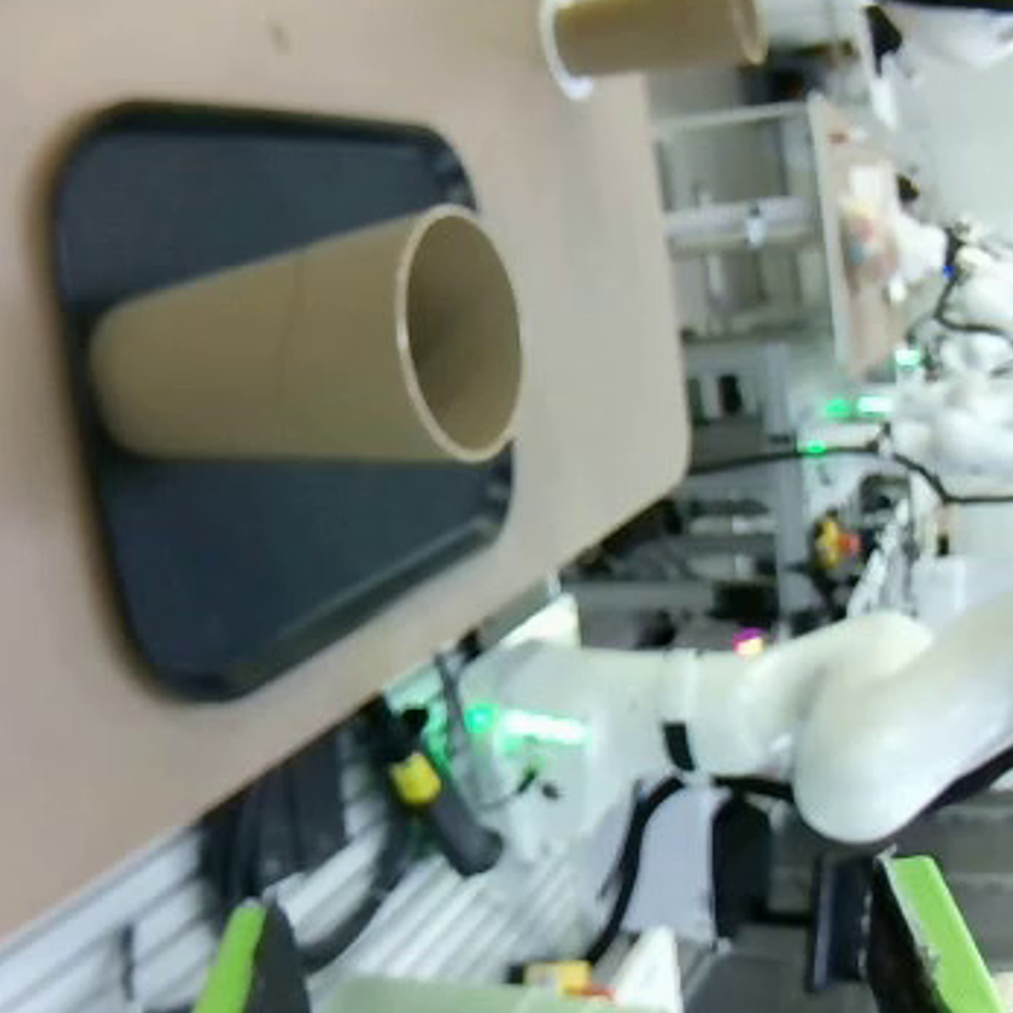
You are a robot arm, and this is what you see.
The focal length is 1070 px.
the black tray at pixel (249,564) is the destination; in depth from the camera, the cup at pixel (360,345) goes farther
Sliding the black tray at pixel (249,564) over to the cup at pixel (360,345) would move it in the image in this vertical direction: up.
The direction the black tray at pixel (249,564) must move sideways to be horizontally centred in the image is right.
